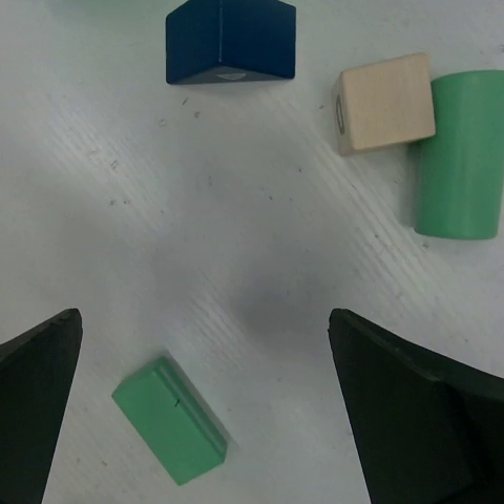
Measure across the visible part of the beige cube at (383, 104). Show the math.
Actual size ≈ 3.0 cm
Edges: (375, 64), (392, 144)
Size in pixels = √((392 − 375)² + (144 − 64)²) = 82 px
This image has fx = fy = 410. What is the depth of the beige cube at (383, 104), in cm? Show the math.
Depth = focal length × actual size ÷ size in pixels = 410 × 3.0 ÷ 82 = 15.0 cm
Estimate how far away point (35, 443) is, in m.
0.108
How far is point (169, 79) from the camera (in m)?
0.190
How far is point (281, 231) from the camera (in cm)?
19.3
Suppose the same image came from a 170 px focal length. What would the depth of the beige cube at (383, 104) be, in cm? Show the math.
Depth = focal length × actual size ÷ size in pixels = 170 × 3.0 ÷ 82 = 6.2 cm
